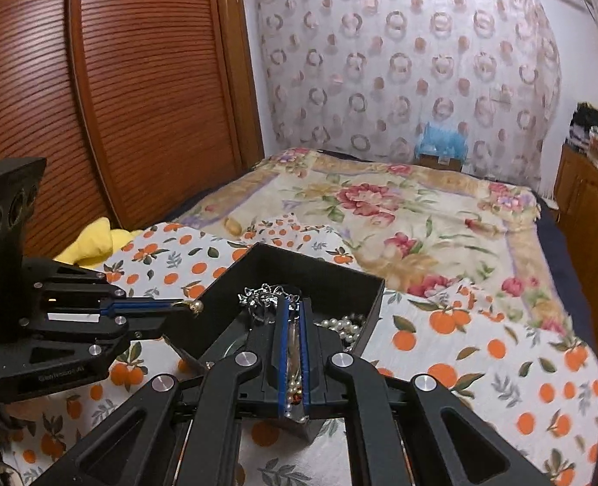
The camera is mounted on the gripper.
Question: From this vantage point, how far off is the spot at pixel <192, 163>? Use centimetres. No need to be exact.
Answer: 106 cm

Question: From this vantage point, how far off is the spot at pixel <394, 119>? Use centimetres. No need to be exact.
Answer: 169 cm

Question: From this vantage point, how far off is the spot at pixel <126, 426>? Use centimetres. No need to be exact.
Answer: 5 cm

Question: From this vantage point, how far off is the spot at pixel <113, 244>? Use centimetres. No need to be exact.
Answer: 58 cm

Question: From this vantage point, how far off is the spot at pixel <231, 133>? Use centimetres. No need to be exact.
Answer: 123 cm

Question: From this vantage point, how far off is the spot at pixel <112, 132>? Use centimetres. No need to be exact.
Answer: 68 cm

